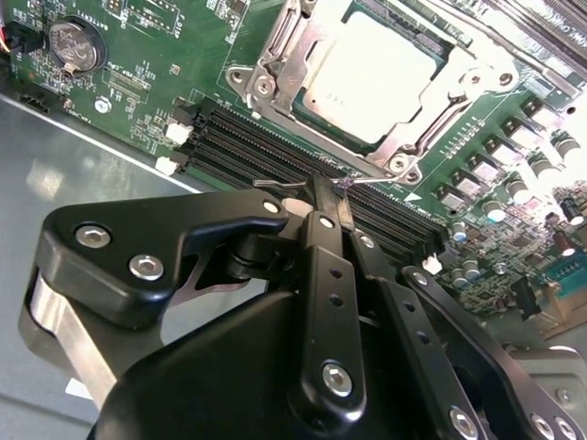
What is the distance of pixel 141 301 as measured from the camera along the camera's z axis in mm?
67

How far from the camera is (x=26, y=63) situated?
0.559 ft

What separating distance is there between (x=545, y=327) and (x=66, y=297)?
0.23m

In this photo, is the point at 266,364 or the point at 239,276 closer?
the point at 266,364

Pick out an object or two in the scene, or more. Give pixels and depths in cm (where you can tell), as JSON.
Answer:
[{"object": "coin battery", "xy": [75, 44], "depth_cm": 15.5}, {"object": "thin wire locking lever", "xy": [276, 183]}, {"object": "cpu cover", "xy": [276, 62], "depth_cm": 14.9}]

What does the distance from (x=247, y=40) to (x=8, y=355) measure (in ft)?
0.46

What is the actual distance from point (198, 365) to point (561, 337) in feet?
0.70

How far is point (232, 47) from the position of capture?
153 millimetres

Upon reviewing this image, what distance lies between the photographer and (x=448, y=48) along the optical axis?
13.8cm

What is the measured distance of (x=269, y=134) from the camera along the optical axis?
17.6cm

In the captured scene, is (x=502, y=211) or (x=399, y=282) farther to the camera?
(x=502, y=211)

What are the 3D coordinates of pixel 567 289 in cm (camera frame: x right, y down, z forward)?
(15.1, 3.9, 20.4)

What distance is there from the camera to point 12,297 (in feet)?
0.41

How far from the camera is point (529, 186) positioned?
17.2 centimetres

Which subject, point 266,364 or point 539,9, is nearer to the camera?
point 266,364

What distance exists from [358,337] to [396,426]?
0.02 metres

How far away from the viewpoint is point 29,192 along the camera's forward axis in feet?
0.50

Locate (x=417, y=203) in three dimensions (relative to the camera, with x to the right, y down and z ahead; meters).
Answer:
(0.064, -0.009, 0.192)
